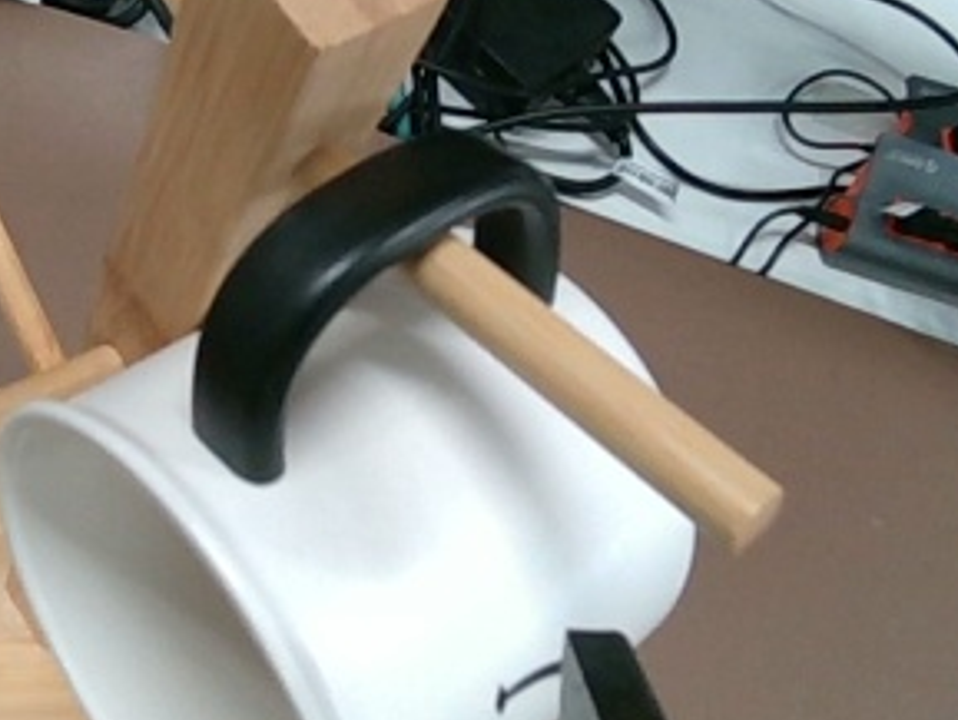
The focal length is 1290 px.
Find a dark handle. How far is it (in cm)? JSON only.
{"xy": [349, 267], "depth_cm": 16.7}
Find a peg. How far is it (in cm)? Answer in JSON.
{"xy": [588, 379], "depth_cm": 16.3}
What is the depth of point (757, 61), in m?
0.708
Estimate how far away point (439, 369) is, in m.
0.196
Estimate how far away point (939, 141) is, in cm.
68.0
